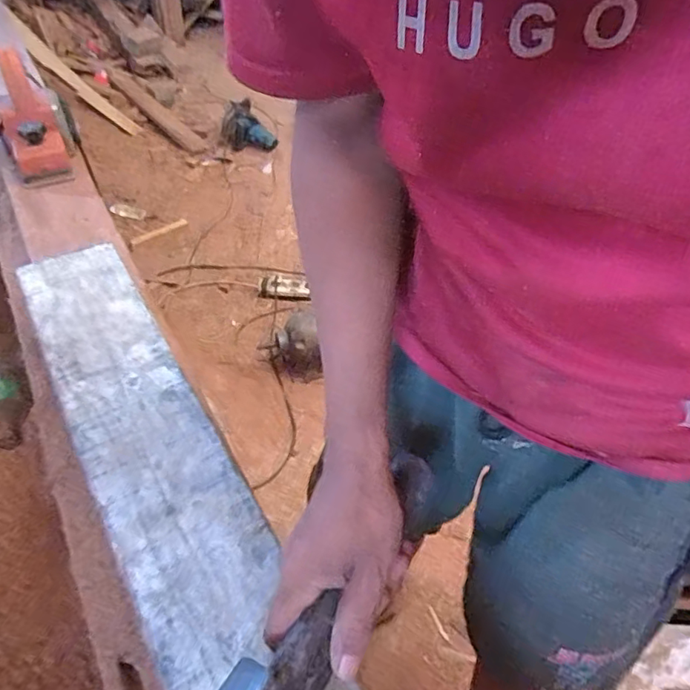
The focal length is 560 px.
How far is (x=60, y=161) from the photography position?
925 millimetres

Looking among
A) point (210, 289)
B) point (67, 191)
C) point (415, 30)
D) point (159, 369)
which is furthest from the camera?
point (210, 289)

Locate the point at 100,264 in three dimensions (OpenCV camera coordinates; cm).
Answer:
(-30.3, -10.1, 68.1)

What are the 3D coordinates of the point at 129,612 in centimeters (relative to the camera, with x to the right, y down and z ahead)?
(-21.2, 26.0, 56.6)

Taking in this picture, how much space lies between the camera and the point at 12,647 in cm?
63.2

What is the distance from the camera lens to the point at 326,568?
1.160 feet

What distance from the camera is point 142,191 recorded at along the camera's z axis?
2316mm

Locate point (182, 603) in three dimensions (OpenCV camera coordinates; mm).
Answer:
(-122, 193, 435)

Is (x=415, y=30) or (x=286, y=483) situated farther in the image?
(x=286, y=483)

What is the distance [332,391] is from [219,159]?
248.8cm

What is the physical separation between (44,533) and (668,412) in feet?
2.457

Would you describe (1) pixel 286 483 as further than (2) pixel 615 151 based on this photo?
Yes

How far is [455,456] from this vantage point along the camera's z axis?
0.546 meters

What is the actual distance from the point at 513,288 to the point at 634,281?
0.062 metres

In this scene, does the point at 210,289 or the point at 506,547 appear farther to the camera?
the point at 210,289

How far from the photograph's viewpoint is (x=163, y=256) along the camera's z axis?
2025 millimetres

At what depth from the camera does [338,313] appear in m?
0.380

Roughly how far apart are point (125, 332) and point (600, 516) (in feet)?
1.620

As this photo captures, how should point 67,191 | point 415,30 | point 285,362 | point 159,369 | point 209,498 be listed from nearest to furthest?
point 415,30
point 209,498
point 159,369
point 67,191
point 285,362

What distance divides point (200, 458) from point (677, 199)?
16.86 inches

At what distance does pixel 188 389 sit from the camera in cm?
56.1

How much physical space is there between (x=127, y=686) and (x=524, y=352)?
48.8cm

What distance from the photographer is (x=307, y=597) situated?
0.355 metres
